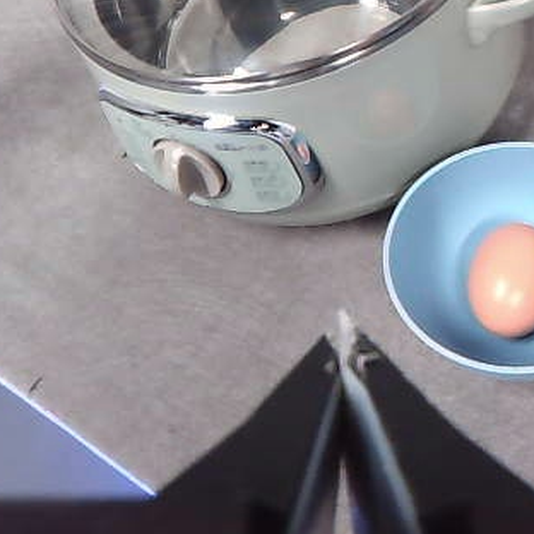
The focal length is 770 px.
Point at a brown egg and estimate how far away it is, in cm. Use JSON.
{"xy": [514, 278], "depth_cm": 36.8}
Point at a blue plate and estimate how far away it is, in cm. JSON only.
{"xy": [427, 240], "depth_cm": 39.5}
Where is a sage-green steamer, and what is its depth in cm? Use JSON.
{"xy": [296, 33], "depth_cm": 51.8}
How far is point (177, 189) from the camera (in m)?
0.388
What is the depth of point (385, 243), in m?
0.370
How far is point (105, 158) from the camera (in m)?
0.516
